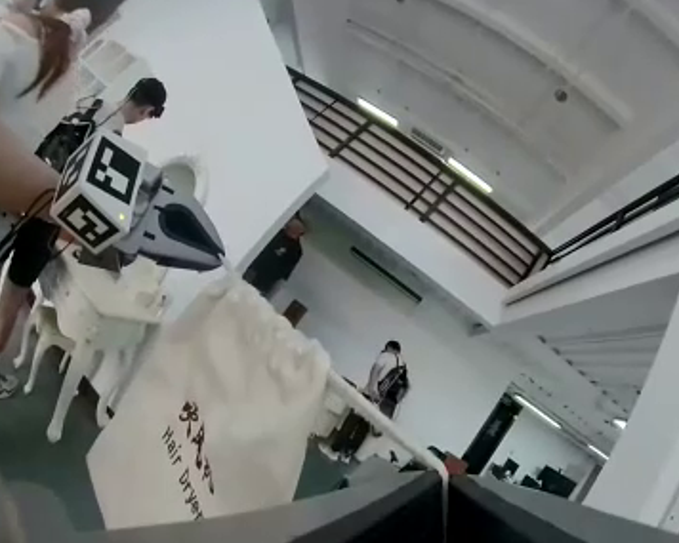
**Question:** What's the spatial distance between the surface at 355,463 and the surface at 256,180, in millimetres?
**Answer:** It's about 3309 mm.

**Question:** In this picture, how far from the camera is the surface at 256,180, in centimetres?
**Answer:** 184.5 cm.

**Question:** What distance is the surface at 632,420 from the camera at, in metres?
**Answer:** The surface at 632,420 sits about 0.503 m away.

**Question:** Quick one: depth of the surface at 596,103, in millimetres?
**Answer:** Looks like 2902 mm.

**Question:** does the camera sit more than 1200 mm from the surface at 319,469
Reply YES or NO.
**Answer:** YES

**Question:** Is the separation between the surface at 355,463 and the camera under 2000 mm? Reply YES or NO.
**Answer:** NO

